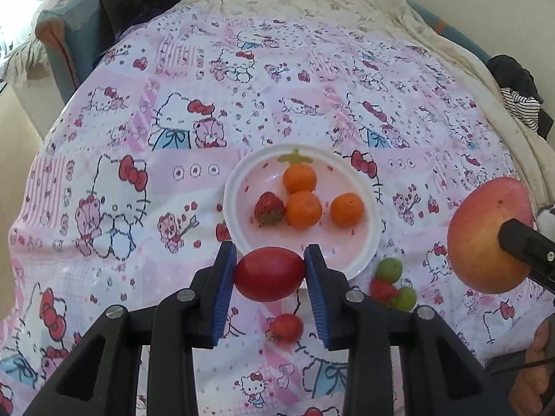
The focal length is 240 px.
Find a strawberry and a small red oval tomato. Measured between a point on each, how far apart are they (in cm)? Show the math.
Strawberry: pixel (269, 209), depth ≈ 26.7 cm
Small red oval tomato: pixel (270, 273), depth ≈ 10.6 cm
Difference across the image ≈ 1.7 cm
Depth difference = 26.7 - 10.6 = 16.1 cm
Distance = sqrt(difference across the image^2 + depth difference^2) = sqrt(1.7^2 + 16.1^2) = 16.2 cm
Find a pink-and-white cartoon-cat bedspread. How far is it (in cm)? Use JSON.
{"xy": [196, 101], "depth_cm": 36.2}
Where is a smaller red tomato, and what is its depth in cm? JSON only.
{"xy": [286, 328], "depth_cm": 20.3}
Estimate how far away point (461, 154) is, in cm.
40.9
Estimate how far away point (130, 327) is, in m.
0.065
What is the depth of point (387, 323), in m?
0.062
